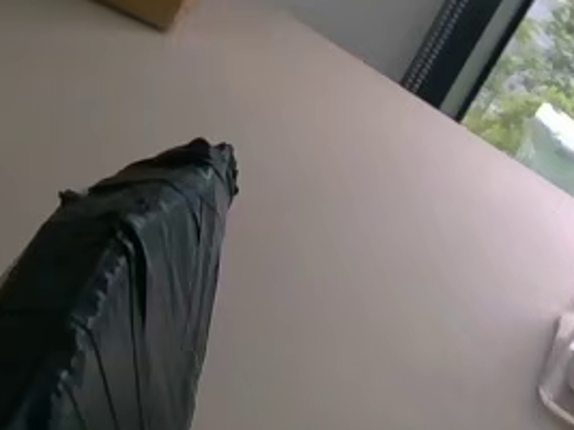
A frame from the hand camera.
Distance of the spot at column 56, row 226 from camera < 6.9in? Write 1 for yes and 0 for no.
1

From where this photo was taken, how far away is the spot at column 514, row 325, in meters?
0.446m

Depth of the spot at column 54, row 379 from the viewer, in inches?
2.5in

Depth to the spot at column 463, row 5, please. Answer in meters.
0.805m

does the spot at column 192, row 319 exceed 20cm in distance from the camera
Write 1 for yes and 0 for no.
0

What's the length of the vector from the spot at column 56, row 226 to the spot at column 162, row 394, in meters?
0.019m

